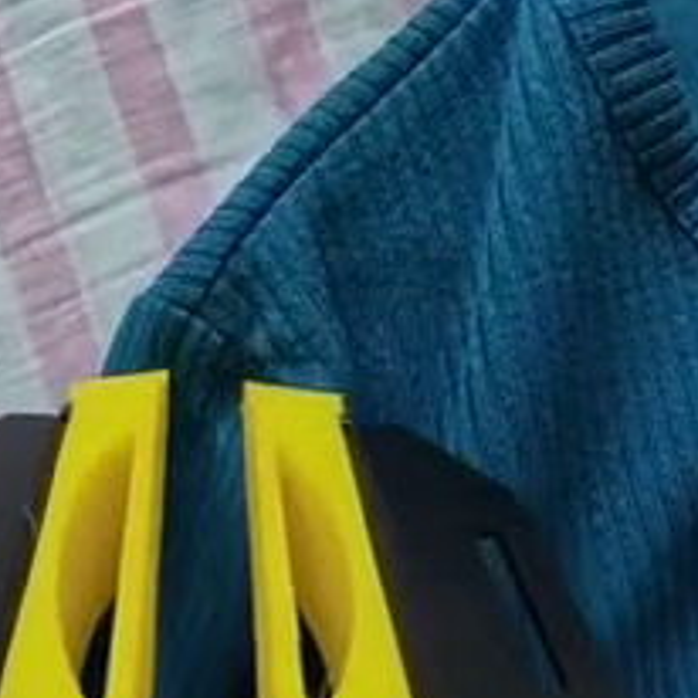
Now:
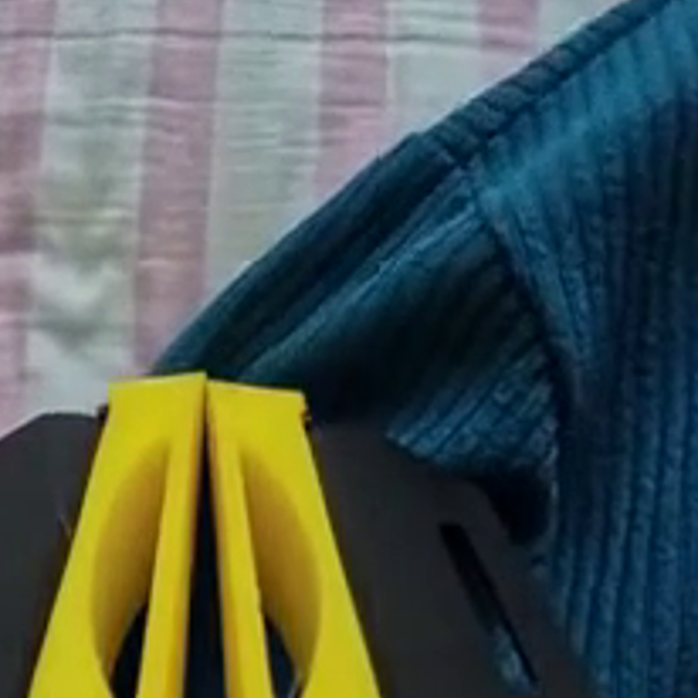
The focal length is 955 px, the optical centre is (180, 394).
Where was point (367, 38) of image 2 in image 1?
[41, 235]
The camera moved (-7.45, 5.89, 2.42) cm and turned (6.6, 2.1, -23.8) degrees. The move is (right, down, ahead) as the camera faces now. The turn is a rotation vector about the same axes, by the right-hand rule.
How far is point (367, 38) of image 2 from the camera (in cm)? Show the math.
In image 1: (41, 235)
Lens distortion: too large to triangulate
Estimated depth ~ 21.3 cm
